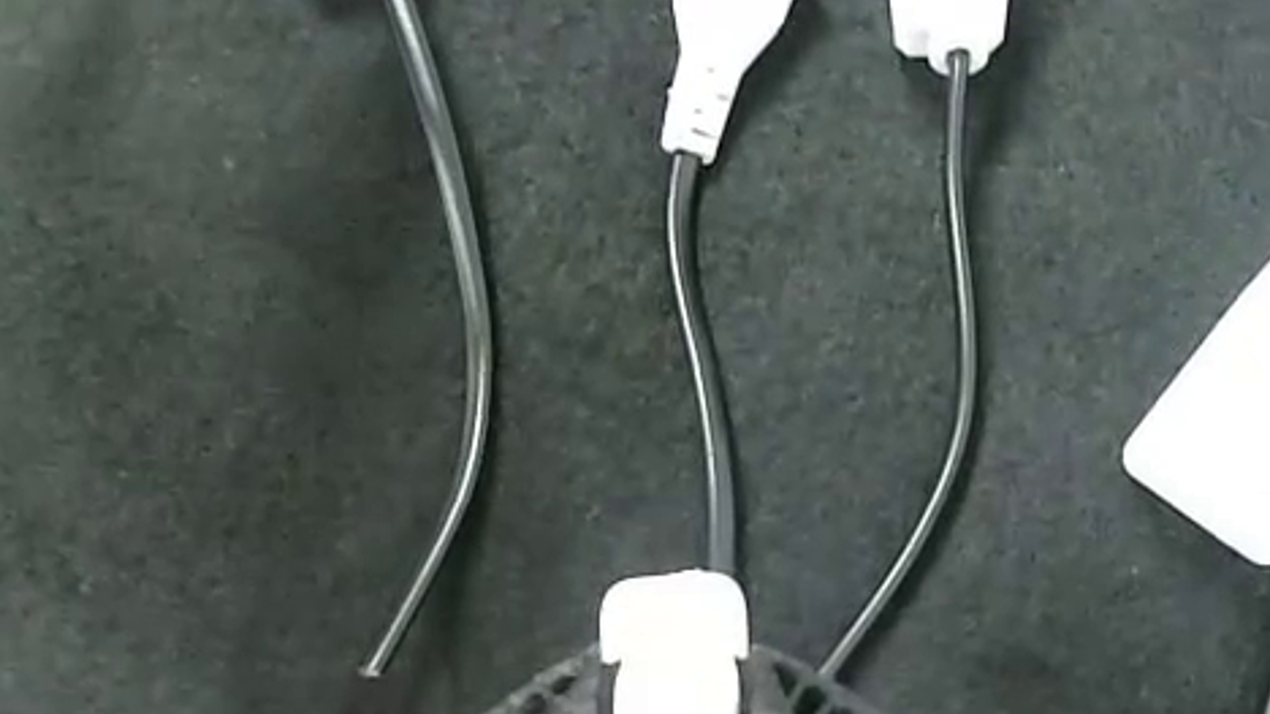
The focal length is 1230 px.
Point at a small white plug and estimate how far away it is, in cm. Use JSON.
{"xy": [677, 633], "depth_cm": 13.3}
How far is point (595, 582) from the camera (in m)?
0.20
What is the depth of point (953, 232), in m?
0.20
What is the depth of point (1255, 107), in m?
0.20
